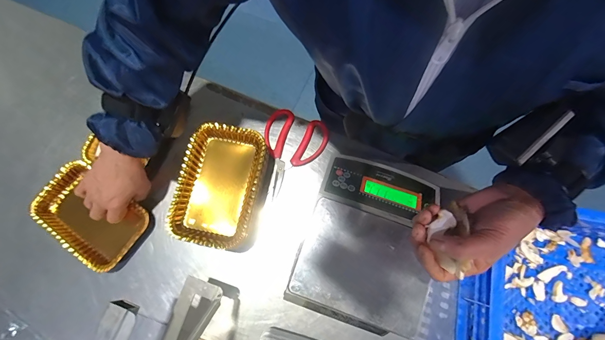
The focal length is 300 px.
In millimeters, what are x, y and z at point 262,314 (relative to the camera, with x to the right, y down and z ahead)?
(-65, 236, 482)

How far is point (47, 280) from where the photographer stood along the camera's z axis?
50.8 cm

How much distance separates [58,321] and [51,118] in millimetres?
380

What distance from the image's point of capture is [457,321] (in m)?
0.47

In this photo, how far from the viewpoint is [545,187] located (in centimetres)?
27.1

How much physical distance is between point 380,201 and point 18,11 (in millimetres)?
842

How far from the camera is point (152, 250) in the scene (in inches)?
20.07

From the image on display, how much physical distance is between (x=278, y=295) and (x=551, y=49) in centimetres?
45.8

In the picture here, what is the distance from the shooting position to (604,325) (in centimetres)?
44.6

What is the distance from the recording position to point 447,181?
0.53 metres

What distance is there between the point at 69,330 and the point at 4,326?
0.315ft

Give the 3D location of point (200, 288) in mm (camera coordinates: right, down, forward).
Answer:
(-145, 169, 422)

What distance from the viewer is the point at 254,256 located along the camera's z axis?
1.648ft

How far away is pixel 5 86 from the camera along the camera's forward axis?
1.965 feet

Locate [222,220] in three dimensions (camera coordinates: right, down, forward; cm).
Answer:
(-13.0, 8.2, 48.1)

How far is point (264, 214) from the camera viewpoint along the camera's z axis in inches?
20.42

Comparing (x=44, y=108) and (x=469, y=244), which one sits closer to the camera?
(x=469, y=244)

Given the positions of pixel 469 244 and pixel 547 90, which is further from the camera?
pixel 469 244

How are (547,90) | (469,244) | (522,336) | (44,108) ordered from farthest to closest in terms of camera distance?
(44,108), (522,336), (469,244), (547,90)

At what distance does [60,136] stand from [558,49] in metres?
0.75

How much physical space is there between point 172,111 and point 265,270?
0.29 metres

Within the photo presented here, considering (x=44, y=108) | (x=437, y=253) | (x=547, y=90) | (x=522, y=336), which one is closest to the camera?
(x=547, y=90)

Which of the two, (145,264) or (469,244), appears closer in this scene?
(469,244)
